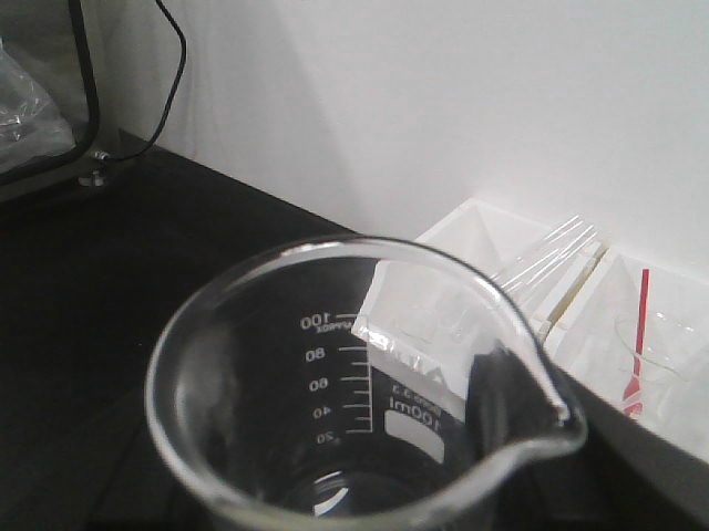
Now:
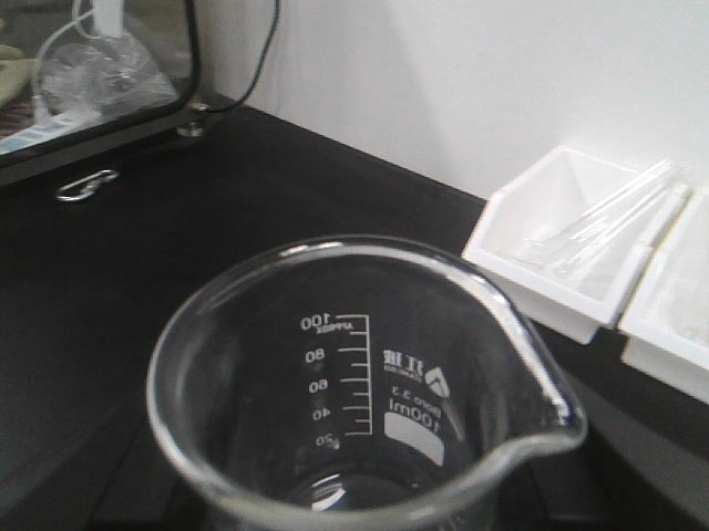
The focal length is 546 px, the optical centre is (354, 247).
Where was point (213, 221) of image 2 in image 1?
[98, 284]
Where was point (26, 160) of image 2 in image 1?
out of view
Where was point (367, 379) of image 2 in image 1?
moved
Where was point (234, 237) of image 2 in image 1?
[118, 302]
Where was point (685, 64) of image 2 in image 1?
[588, 117]
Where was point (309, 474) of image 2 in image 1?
moved
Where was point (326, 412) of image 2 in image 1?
moved
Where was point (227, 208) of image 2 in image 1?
[118, 267]
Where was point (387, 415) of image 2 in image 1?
moved
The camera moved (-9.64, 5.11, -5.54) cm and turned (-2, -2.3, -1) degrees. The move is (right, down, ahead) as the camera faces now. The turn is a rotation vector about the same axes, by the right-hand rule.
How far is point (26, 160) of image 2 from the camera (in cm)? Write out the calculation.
Same point in image 1: out of view, so can't triangulate
Depth ≈ 71.4 cm
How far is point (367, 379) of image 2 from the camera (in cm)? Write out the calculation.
Same point in image 1: it moved, so can't triangulate
Depth ≈ 12.5 cm
